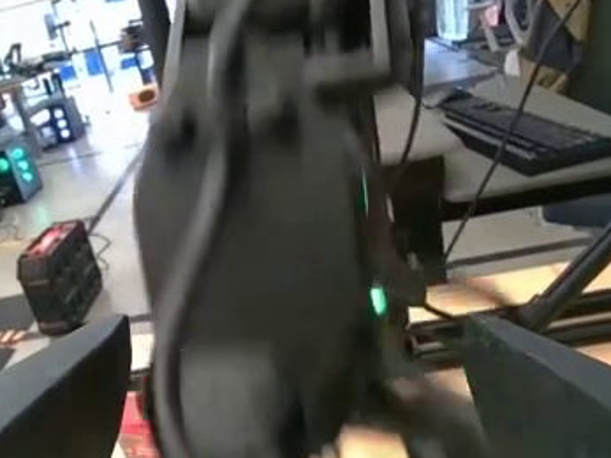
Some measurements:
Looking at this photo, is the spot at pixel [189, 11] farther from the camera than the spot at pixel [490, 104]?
No.
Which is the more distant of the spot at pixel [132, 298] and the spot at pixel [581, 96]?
The spot at pixel [132, 298].
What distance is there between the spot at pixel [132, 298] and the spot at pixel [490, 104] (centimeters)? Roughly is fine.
209cm.
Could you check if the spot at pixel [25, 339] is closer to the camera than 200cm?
No.
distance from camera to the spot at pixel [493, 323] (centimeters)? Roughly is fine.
11cm.
